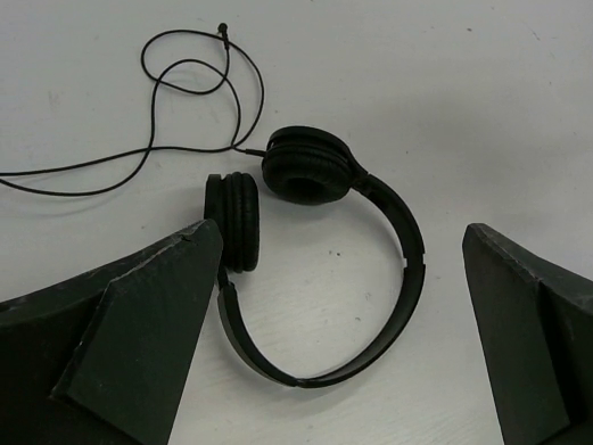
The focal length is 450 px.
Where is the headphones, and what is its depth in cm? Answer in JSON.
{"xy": [312, 169], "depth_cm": 32.0}
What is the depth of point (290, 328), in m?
0.32
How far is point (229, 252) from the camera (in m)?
0.28
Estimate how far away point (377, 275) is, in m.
0.36
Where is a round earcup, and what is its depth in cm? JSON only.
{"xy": [231, 195], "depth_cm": 28.8}
